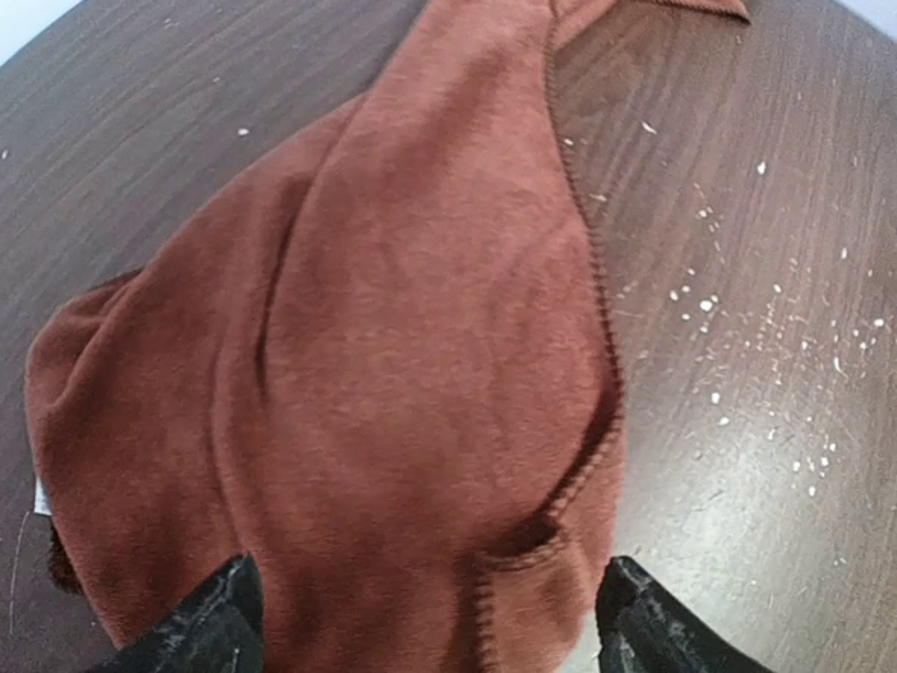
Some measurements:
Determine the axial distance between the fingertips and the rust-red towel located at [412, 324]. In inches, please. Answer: 4.3 in.
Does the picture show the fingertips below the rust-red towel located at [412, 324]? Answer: Yes.
